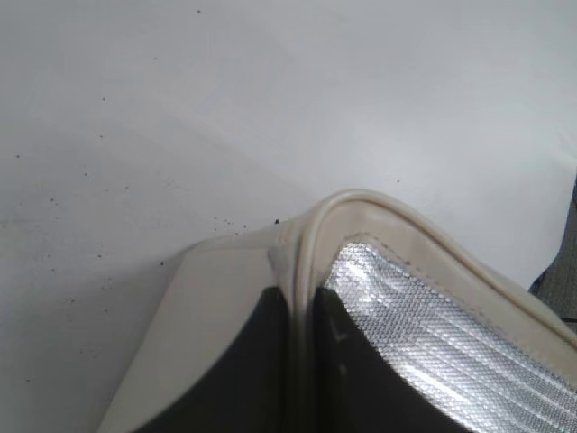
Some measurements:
Could you figure out which of the spot at (251, 336) and the spot at (4, 59) is farther away? Answer: the spot at (4, 59)
please estimate depth for the spot at (170, 69)
Round it. Answer: 25 centimetres
For the spot at (340, 181) and the spot at (28, 382), which is farther from the camera? Answer: the spot at (340, 181)
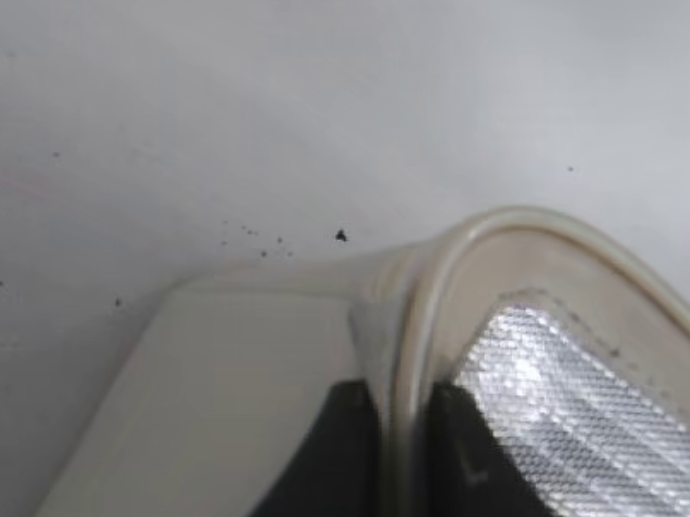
Could you figure out which of the spot at (5, 225) and the spot at (374, 425) is farther away? Answer: the spot at (5, 225)
please estimate depth for the spot at (89, 317)
Round it. Answer: 23 centimetres
For the spot at (100, 286) and the spot at (420, 93), which is farther from the camera? Answer: the spot at (420, 93)
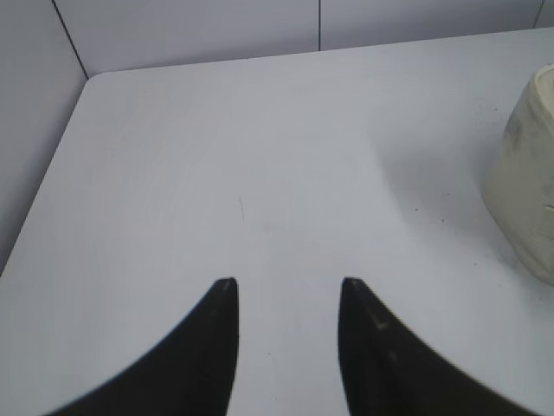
Could you figure out which of the spot at (248, 16) and the spot at (466, 144) is farther away? Answer: the spot at (248, 16)
please estimate depth for the spot at (32, 305)
Round it. Answer: 42 centimetres
For the spot at (144, 267) and the spot at (255, 96), which is farther from the camera? Answer: the spot at (255, 96)
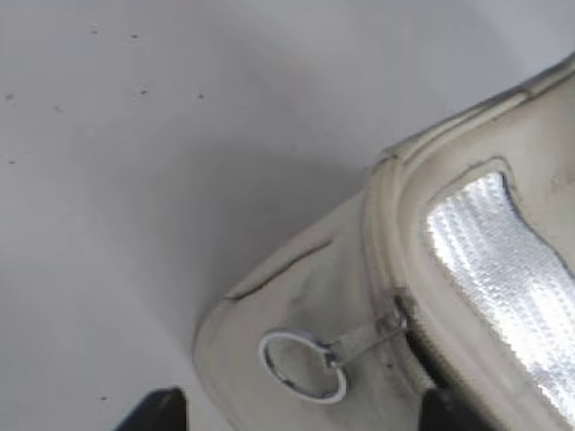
Could you figure out which of the spot at (293, 349) and the spot at (370, 152) is farther away? Answer: the spot at (370, 152)
please estimate depth for the spot at (118, 288)
Round it. Answer: 30 centimetres
For the spot at (114, 307) and the spot at (568, 251), which is farther from the camera? Answer: the spot at (114, 307)
